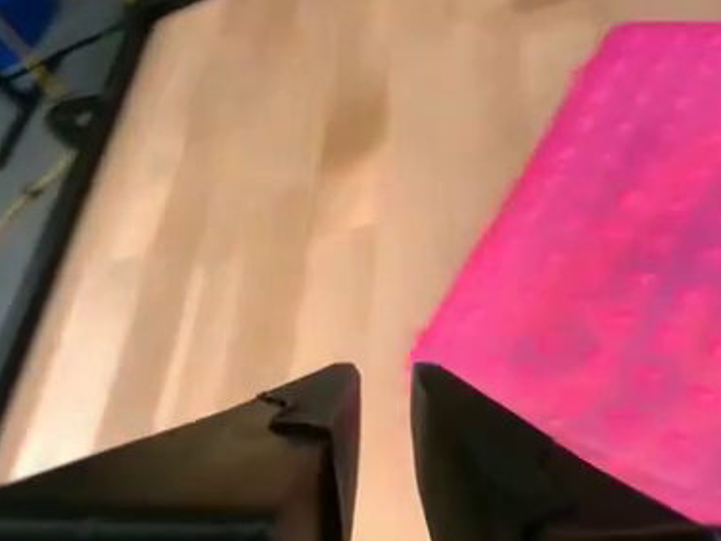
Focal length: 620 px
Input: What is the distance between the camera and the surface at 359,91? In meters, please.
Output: Roughly 0.466 m from the viewpoint.
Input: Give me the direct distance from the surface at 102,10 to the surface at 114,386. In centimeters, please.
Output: About 326.9 cm, straight-line.
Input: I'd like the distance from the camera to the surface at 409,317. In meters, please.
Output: I'd estimate 0.338 m.
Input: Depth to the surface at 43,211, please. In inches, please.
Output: The camera is 91.0 in from the surface at 43,211.
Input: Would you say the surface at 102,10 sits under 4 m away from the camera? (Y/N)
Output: Y
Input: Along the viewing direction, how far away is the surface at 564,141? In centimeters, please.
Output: 28.0 cm.
